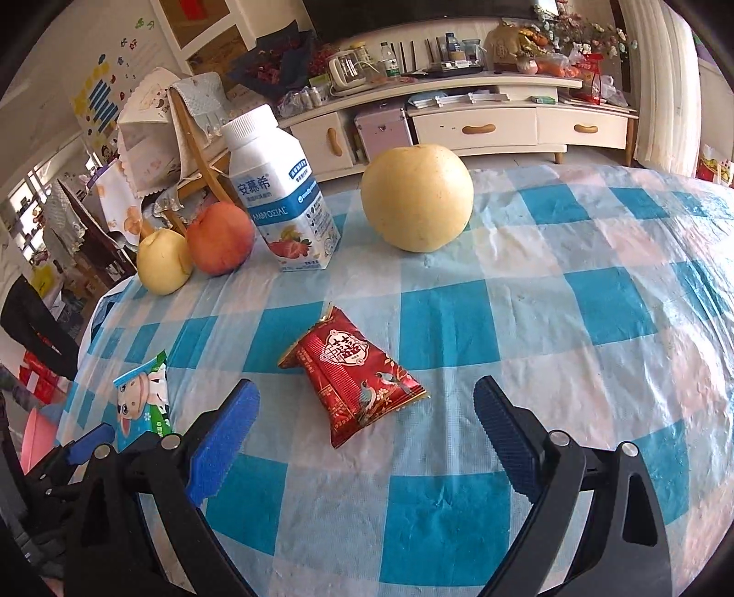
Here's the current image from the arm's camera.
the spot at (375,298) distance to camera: 7.5 in
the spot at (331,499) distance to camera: 4.5 in
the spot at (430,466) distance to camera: 4.5 in
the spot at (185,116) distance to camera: 33.3 in
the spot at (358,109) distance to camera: 41.8 in
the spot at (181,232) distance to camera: 52.5 in
